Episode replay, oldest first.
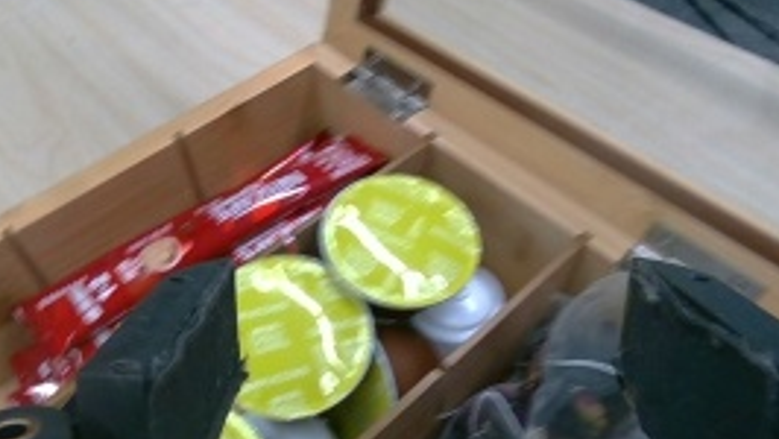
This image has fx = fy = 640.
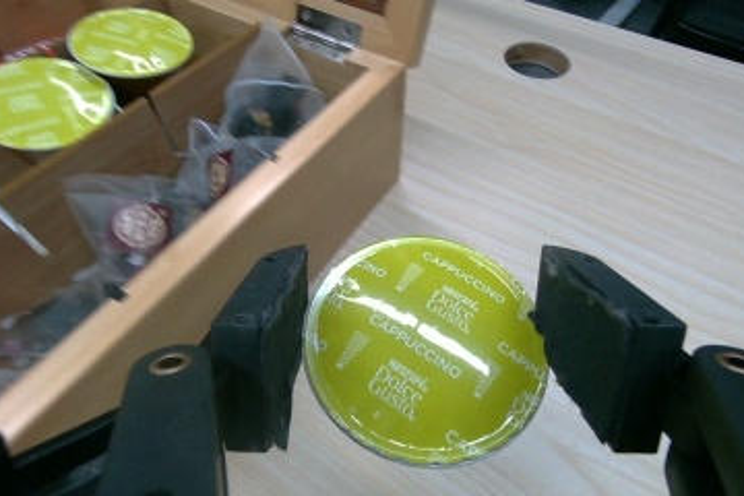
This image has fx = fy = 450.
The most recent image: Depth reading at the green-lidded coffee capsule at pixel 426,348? 83 mm
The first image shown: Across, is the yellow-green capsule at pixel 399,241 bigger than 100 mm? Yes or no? No
